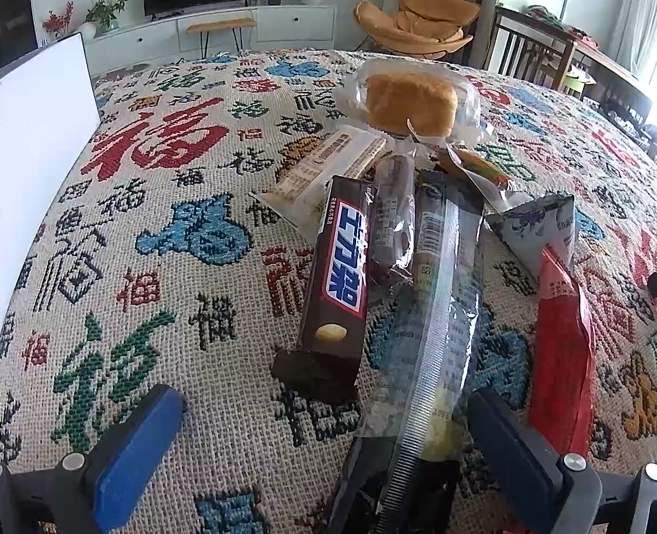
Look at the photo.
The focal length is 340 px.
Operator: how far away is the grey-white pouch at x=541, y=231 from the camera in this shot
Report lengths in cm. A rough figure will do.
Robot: 15
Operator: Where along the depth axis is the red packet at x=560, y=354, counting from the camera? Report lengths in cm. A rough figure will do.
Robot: 10
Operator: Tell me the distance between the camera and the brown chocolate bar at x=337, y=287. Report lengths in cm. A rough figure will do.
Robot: 12
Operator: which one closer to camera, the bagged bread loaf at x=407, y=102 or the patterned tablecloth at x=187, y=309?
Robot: patterned tablecloth
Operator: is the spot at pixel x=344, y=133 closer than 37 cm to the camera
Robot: yes
